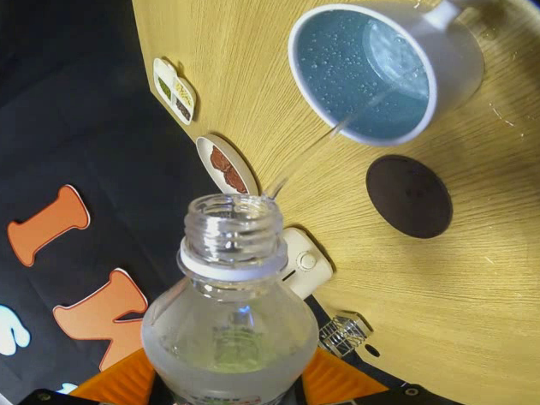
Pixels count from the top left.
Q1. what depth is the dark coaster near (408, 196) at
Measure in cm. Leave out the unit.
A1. 24.4

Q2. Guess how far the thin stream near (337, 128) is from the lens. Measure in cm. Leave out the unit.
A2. 14.8

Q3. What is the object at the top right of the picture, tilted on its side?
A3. It is a white cup with a handle.

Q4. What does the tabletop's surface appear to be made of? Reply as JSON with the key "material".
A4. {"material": "wood"}

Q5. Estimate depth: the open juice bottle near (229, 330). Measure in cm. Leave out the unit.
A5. 8.0

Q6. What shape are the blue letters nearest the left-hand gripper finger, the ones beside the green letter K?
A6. The letter K is orange, not green.

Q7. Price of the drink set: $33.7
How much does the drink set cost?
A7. $33.7

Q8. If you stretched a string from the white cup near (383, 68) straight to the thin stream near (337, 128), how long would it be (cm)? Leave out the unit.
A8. 7.7

